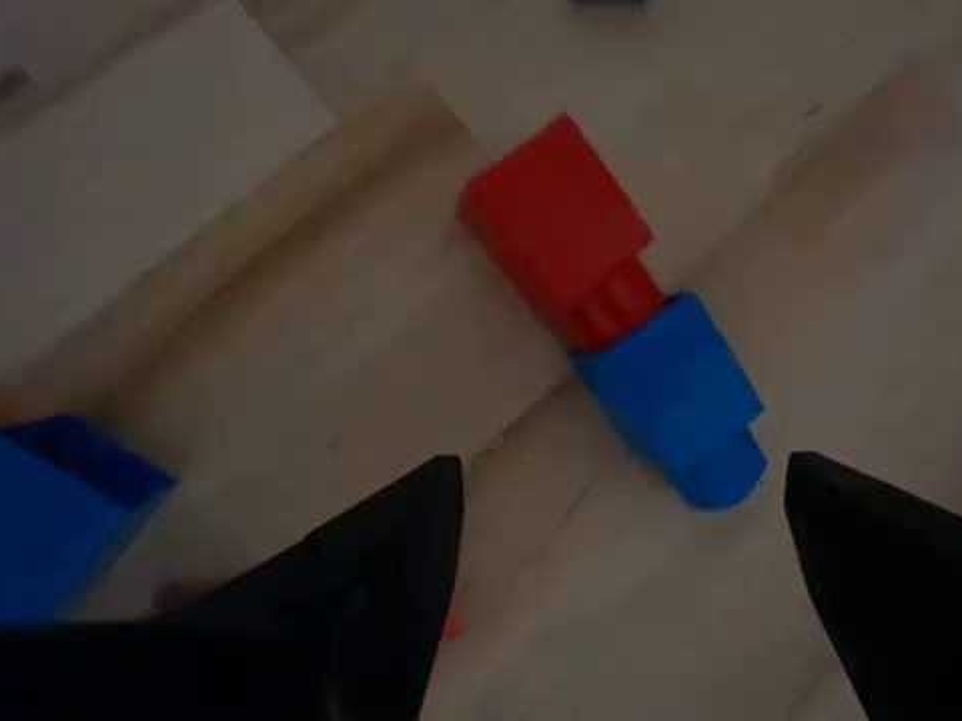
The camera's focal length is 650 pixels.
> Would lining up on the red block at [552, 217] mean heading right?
no
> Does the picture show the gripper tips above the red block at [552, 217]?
no
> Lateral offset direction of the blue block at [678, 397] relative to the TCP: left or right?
right
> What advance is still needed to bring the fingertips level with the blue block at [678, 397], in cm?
5.7 cm
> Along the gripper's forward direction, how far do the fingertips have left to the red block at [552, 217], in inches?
2.4 in
